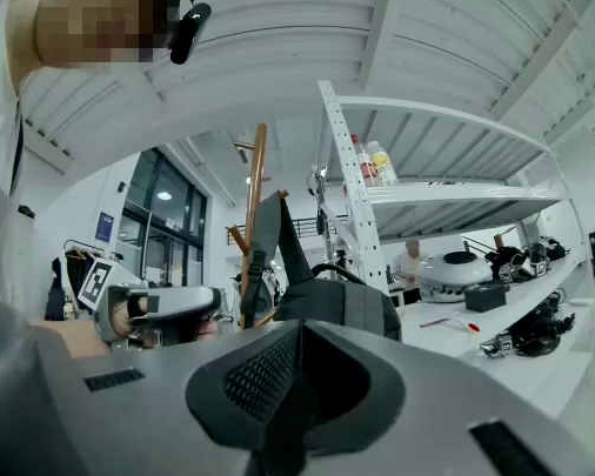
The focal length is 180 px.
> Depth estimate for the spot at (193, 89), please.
44.3 in
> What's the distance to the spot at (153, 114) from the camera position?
45.6 in
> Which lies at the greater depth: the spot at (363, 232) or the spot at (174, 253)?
the spot at (174, 253)
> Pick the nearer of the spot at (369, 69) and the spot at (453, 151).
the spot at (453, 151)
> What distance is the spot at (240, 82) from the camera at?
45.8 in
